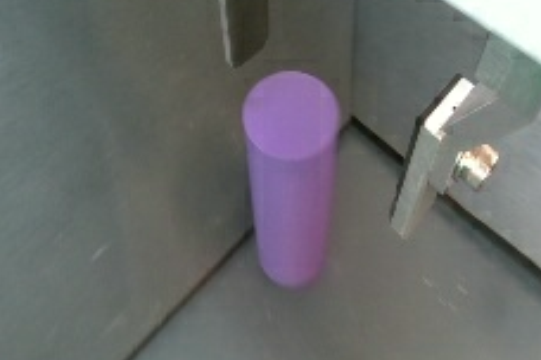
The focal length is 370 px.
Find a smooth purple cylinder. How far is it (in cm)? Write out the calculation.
Position in the image: (293, 119)
Edge pixels: (250, 178), (333, 178)
Apparent size = 333 - 250 = 83 px
Physical size ≈ 4.5 cm
Distance = focal length × physical size / apparent size = 370 × 4.5 / 83 = 20.1 cm
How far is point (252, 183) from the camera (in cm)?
21.3
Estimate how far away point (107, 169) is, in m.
0.219
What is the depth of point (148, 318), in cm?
23.3
